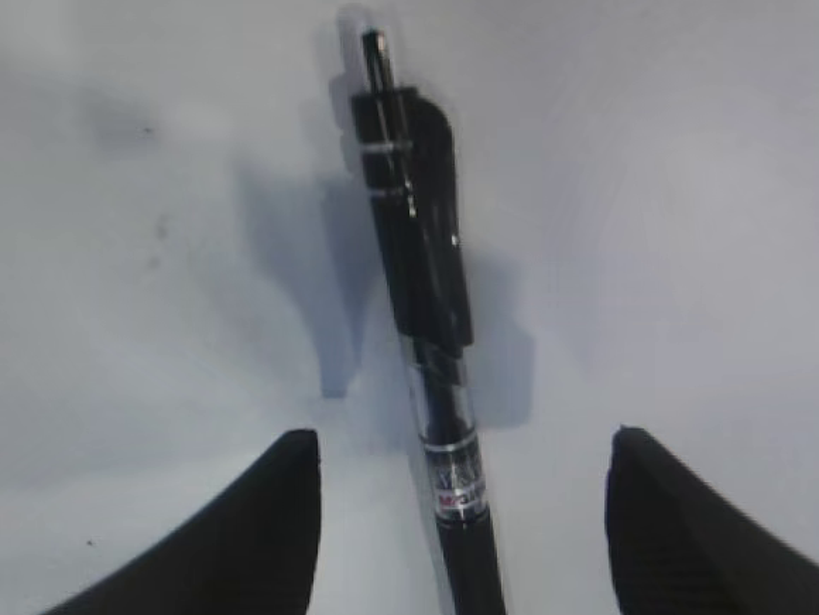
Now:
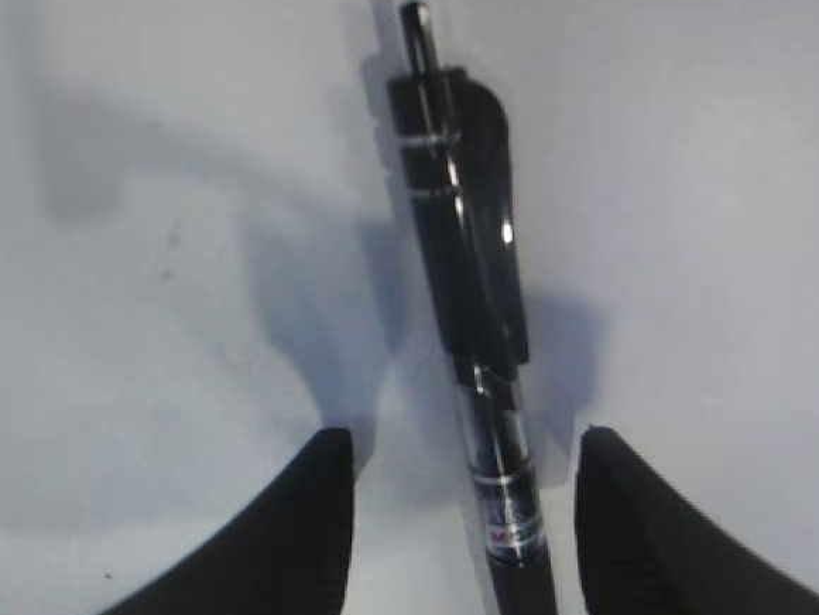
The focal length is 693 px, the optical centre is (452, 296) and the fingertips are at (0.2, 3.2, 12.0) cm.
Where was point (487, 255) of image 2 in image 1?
[436, 249]
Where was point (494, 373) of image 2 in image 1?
[442, 351]
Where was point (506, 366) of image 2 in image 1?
[452, 347]
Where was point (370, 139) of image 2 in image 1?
[336, 146]
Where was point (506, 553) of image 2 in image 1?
[452, 516]
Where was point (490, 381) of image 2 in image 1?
[438, 358]
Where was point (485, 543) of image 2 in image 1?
[433, 506]
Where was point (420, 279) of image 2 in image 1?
[378, 271]
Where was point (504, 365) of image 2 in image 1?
[451, 346]
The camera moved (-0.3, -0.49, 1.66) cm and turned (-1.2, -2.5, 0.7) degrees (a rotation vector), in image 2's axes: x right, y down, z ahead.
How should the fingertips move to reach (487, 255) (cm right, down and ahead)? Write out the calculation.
Match in image 1: (436, 249)
Lens distortion: small
With the camera's turn undone = (436, 249) rotated by (1.2, 2.5, -0.7) degrees = (466, 234)
Shift in x = 466 - 487 = -21 px
Pixels from centre = 466 - 452 = 14 px
Depth = (focal length * move right - pixels from centre * move ahead) / shift = (693 * (-0.3) - 14 * 1.66) / (-21) = (-207.9 - 23.24) / (-21) = -231.14 / (-21) = 11.0 cm
Right of the camera = (x - centre x) * depth / focal length = (487 - 452) * 11.0 / 693 = 0.6 cm
Down from the camera = (y - centre y) * depth / focal length = (255 - 296) * 11.0 / 693 = -0.7 cm
From the fingertips = (right, down, depth) - fingertips = (0.6, -0.7, 11.0) - (0.2, 3.2, 12.0) = (0.4, -3.9, -1.0) cm
Between the fingers? no
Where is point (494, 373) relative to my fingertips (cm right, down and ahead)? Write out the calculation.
Match in image 1: (442, 351)
Lens distortion: small
With the camera's turn undone = (442, 351) rotated by (1.2, 2.5, -0.7) degrees = (473, 336)
Shift in y = 336 - 373 = -37 px
Pixels from centre = 336 - 296 = 40 px
Depth = (focal length * move down - pixels from centre * move ahead) / shift = (693 * (-0.49) - 40 * 1.66) / (-37) = (-339.57 - 66.4) / (-37) = -405.97 / (-37) = 11.0 cm
Right of the camera = (x - centre x) * depth / focal length = (494 - 452) * 11.0 / 693 = 0.7 cm
Down from the camera = (y - centre y) * depth / focal length = (373 - 296) * 11.0 / 693 = 1.2 cm
From the fingertips = (right, down, depth) - fingertips = (0.7, 1.2, 11.0) - (0.2, 3.2, 12.0) = (0.5, -2.0, -1.0) cm
Between the fingers? no
